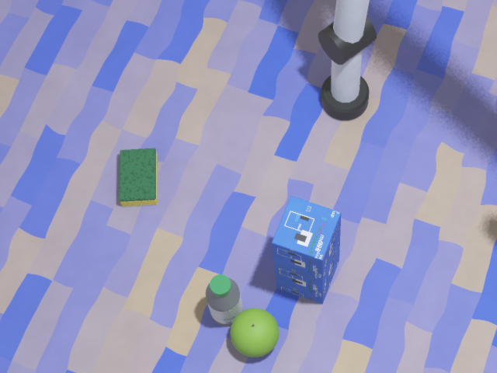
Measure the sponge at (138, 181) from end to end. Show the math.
Physical size: about 9.3 cm
Edges: (138, 149), (138, 205)
Apparent size = 205 - 149 = 56 px
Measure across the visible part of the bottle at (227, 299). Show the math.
Physical size: about 4.8 cm
Edges: (208, 305), (240, 295)
Apparent size = sqrt((240 - 208)^2 + (305 - 295)^2) = 34 px
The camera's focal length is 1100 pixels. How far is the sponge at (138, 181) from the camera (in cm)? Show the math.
Distance from the camera = focal length * physical size / apparent size = 1100 * 9.3 / 56 = 182.7 cm
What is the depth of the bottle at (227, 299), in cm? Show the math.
Distance from the camera = focal length * physical size / apparent size = 1100 * 4.8 / 34 = 155.3 cm
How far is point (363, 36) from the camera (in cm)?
161.3
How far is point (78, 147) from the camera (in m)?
1.81
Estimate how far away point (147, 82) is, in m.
1.85
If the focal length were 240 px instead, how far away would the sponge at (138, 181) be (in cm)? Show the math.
Distance from the camera = focal length * physical size / apparent size = 240 * 9.3 / 56 = 39.9 cm
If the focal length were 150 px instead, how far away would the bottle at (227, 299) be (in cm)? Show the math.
Distance from the camera = focal length * physical size / apparent size = 150 * 4.8 / 34 = 21.2 cm
